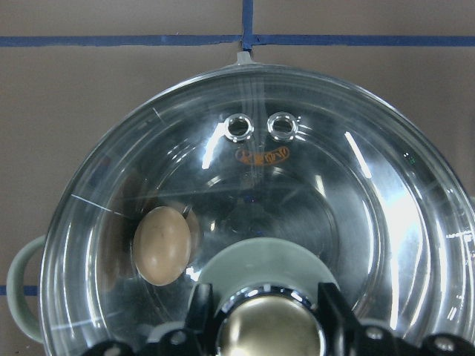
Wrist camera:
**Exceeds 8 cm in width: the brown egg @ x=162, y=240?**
no

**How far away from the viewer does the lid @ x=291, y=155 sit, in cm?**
approximately 26.9 cm

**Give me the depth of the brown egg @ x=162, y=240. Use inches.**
approximately 9.8 in

